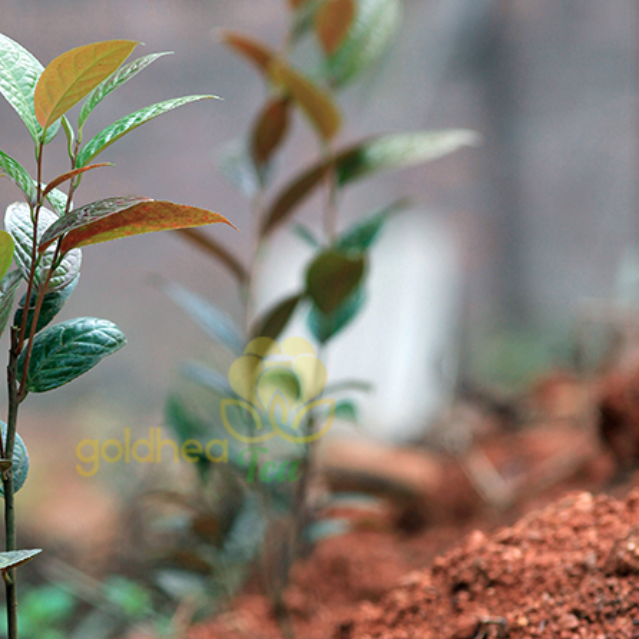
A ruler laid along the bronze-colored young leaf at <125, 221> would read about 4 inches.
